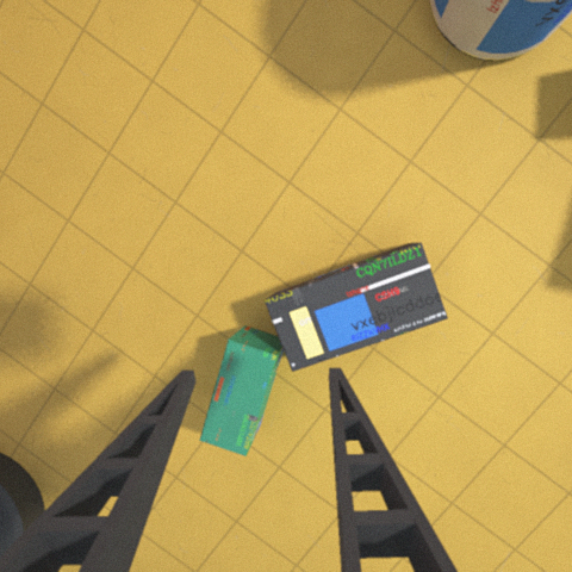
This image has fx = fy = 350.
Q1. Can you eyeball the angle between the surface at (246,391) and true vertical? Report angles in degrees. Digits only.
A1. 90

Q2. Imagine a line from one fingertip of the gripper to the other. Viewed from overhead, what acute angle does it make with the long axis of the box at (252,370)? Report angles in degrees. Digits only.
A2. 72

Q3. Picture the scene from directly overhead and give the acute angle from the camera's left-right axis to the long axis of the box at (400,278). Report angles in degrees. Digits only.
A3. 21

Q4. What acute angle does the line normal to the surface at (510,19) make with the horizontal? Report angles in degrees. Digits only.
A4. 0

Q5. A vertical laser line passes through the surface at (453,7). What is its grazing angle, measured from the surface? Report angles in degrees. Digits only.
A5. 0

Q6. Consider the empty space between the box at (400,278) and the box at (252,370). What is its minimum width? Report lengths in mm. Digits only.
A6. 4

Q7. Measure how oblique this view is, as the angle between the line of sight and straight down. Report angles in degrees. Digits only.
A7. 11

